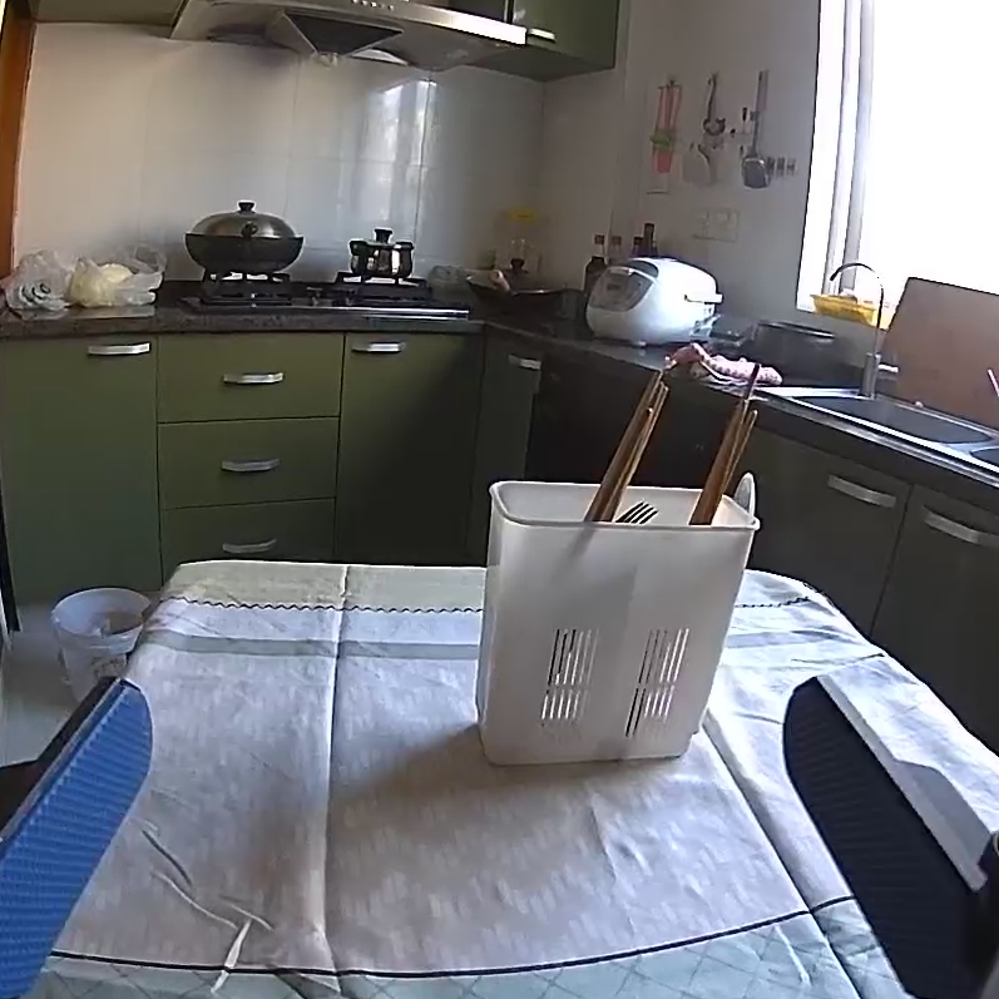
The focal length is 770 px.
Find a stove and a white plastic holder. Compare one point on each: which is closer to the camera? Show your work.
Stove: pixel (300, 298), depth: about 196.2 cm
White plastic holder: pixel (607, 622), depth: about 39.9 cm
Compare the depths: 39.9 < 196.2
Answer: white plastic holder
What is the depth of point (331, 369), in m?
1.882
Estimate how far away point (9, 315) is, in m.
1.530
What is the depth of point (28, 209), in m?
1.853
